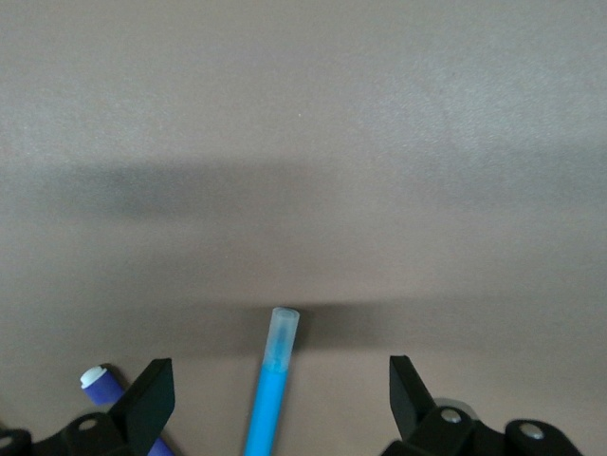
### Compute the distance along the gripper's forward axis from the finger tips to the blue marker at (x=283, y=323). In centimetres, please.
The approach depth from the fingertips to the blue marker at (x=283, y=323) is about 4.4 cm.

